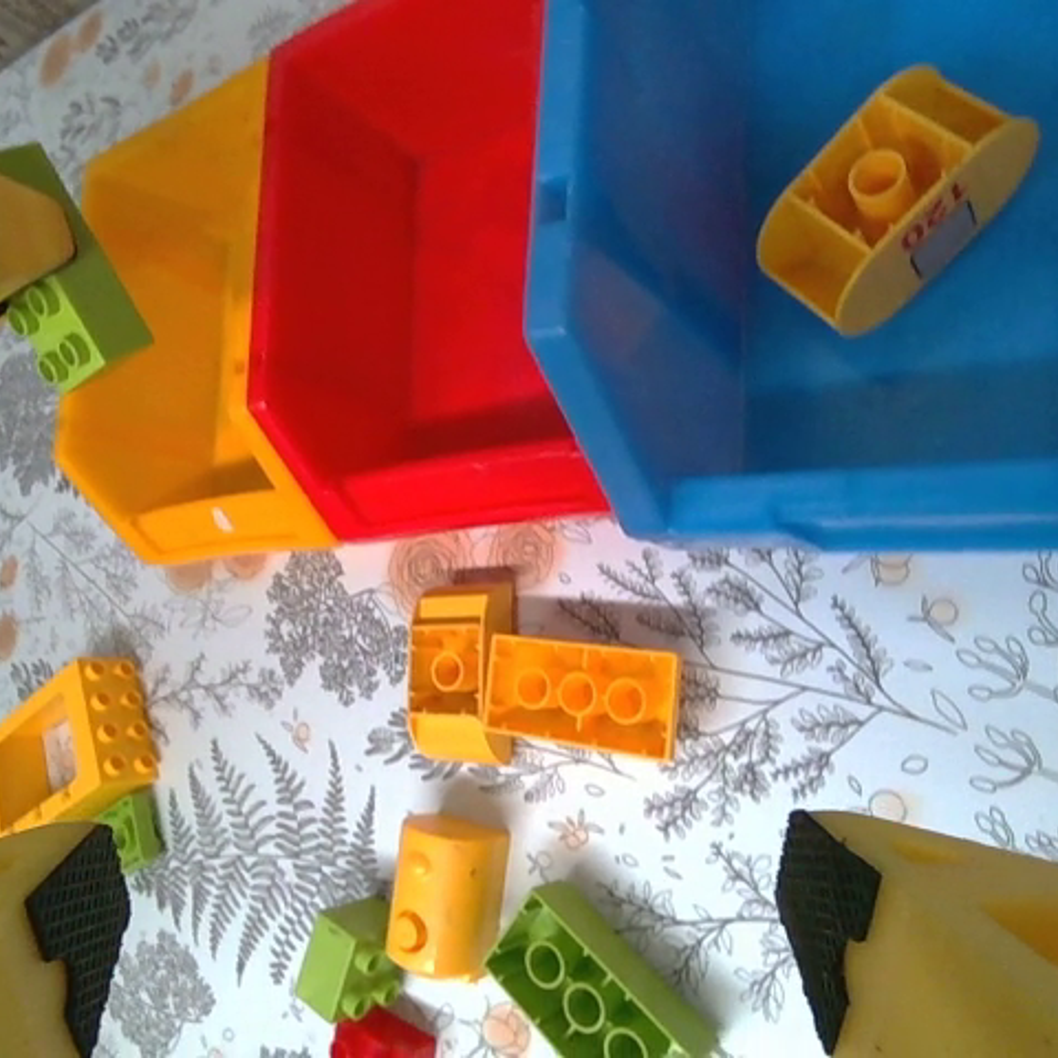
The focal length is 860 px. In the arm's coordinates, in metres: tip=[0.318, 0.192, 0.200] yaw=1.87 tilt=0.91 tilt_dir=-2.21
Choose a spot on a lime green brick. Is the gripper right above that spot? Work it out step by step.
Lime green brick: pixel (349, 975)
Spot straight below the gripper: (848, 786)
Offset right in the picture ≈ -0.159 m
Offset up in the picture ≈ -0.062 m
Picture right, in the arm's axes = (cos(yaw), sin(yaw)) = (cos(1.87), sin(1.87)) = (-0.295, 0.956)
Picture up, in the arm's axes = (-sin(yaw), cos(yaw)) = (-0.956, -0.295)
Move = offset right · picture right + offset up · picture up = -0.159 · (-0.295, 0.956) + (-0.062) · (-0.956, -0.295) = (0.106, -0.134) m
Target = tip + move = (0.318, 0.192) + (0.106, -0.134) = (0.424, 0.058) m
Length of the move = √(0.106² + (-0.134)²) = 0.171 m
Lined up (within 0.02 m)? 0.171 ≥ 0.02, so no
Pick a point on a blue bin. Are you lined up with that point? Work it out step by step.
Blue bin: pixel (975, 424)
Spot straight below the gripper: (848, 786)
Offset right in the picture ≈ 0.045 m
Offset up in the picture ≈ 0.094 m
Picture right, in the arm's axes = (cos(yaw), sin(yaw)) = (cos(1.87), sin(1.87)) = (-0.295, 0.956)
Picture up, in the arm's axes = (-sin(yaw), cos(yaw)) = (-0.956, -0.295)
Move = offset right · picture right + offset up · picture up = 0.045 · (-0.295, 0.956) + 0.094 · (-0.956, -0.295) = (-0.103, 0.015) m
Target = tip + move = (0.318, 0.192) + (-0.103, 0.015) = (0.215, 0.207) m
Length of the move = √((-0.103)² + 0.015²) = 0.104 m
Lined up (within 0.02 m)? 0.104 ≥ 0.02, so no
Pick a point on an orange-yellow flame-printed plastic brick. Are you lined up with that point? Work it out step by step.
Orange-yellow flame-printed plastic brick: pixel (450, 869)
Spot straight below the gripper: (848, 786)
Offset right in the picture ≈ -0.117 m
Offset up in the picture ≈ -0.026 m
Picture right, in the arm's axes = (cos(yaw), sin(yaw)) = (cos(1.87), sin(1.87)) = (-0.295, 0.956)
Picture up, in the arm's axes = (-sin(yaw), cos(yaw)) = (-0.956, -0.295)
Move = offset right · picture right + offset up · picture up = -0.117 · (-0.295, 0.956) + (-0.026) · (-0.956, -0.295) = (0.059, -0.104) m
Target = tip + move = (0.318, 0.192) + (0.059, -0.104) = (0.377, 0.088) m
Length of the move = √(0.059² + (-0.104)²) = 0.120 m
Lined up (within 0.02 m)? 0.120 ≥ 0.02, so no
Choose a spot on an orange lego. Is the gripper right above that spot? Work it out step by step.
Orange lego: pixel (93, 699)
Spot straight below the gripper: (848, 786)
Offset right in the picture ≈ -0.318 m
Offset up in the picture ≈ 0.036 m
Picture right, in the arm's axes = (cos(yaw), sin(yaw)) = (cos(1.87), sin(1.87)) = (-0.295, 0.956)
Picture up, in the arm's axes = (-sin(yaw), cos(yaw)) = (-0.956, -0.295)
Move = offset right · picture right + offset up · picture up = -0.318 · (-0.295, 0.956) + 0.036 · (-0.956, -0.295) = (0.059, -0.315) m
Target = tip + move = (0.318, 0.192) + (0.059, -0.315) = (0.377, -0.123) m
Length of the move = √(0.059² + (-0.315)²) = 0.320 m
Lined up (within 0.02 m)? 0.320 ≥ 0.02, so no
